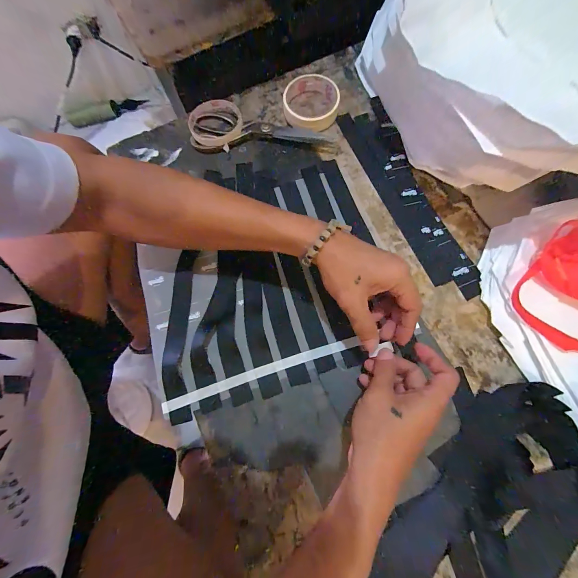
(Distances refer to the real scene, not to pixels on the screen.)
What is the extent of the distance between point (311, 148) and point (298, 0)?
0.250m

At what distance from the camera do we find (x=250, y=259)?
381 mm

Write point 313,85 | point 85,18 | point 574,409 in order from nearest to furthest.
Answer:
point 574,409 → point 313,85 → point 85,18

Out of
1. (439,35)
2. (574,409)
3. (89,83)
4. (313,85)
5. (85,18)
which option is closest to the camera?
(574,409)

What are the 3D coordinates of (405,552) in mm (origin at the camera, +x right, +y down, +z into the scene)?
(119, 270, 283)

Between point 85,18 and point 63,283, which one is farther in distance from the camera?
point 85,18

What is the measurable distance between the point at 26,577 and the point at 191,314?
244 millimetres

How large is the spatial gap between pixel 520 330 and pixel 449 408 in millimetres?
129

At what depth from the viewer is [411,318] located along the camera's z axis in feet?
0.940

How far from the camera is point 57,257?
0.385 metres

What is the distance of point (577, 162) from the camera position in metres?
0.286

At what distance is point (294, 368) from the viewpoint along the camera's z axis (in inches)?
13.42

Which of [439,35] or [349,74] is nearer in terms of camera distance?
[439,35]

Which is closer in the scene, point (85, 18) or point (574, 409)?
point (574, 409)

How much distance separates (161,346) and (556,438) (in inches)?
18.19

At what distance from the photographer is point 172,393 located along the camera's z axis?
33.2 centimetres

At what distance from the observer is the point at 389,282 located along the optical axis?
271 mm

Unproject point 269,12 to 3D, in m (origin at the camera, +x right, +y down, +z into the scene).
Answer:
(-0.032, -0.451, 0.452)

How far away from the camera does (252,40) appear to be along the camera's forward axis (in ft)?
1.627

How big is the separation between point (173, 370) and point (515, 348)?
41.6 cm

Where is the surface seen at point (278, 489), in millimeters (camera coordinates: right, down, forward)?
(-11, 220, 304)

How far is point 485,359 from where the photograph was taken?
1.116 ft

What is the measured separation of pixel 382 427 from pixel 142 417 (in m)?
0.609
